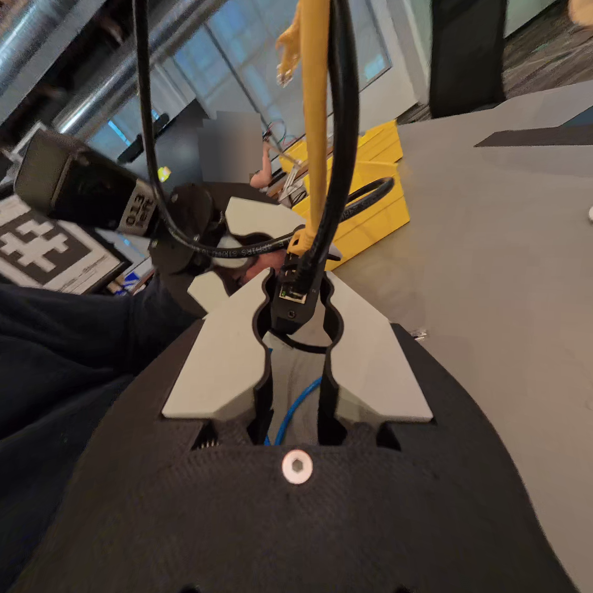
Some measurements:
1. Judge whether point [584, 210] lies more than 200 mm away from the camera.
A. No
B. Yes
B
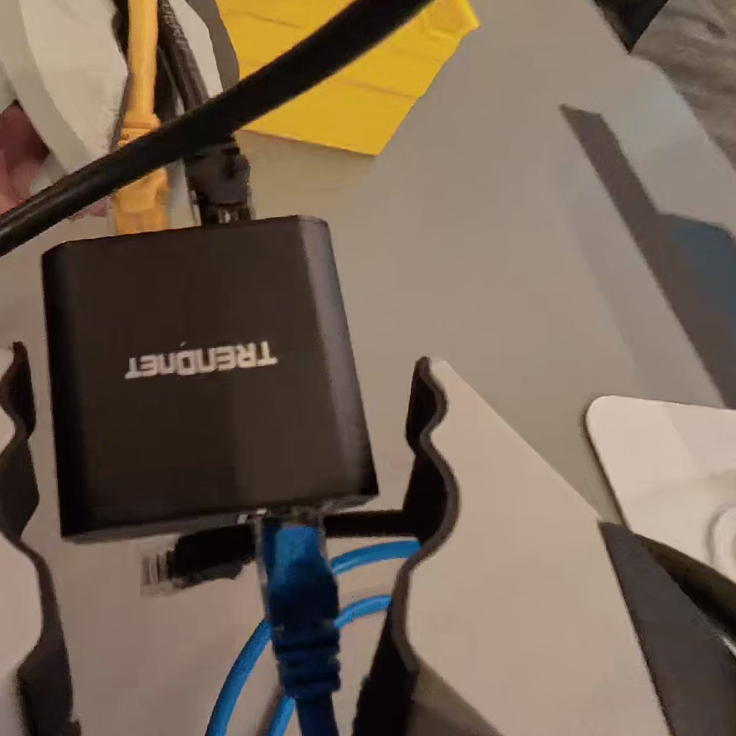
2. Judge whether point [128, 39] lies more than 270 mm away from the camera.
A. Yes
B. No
B
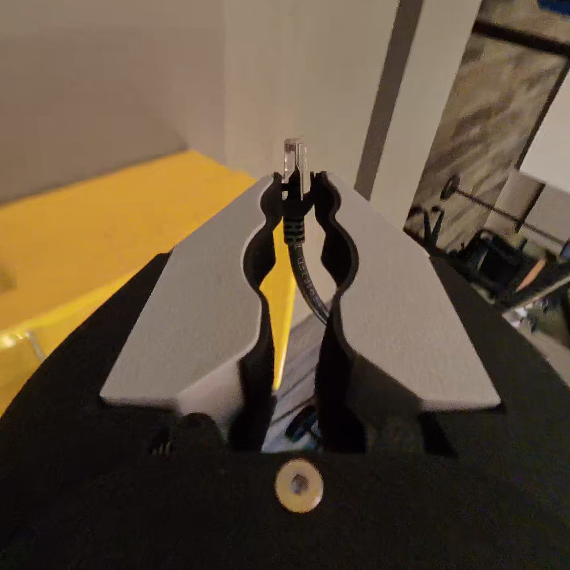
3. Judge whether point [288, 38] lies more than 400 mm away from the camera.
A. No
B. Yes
A
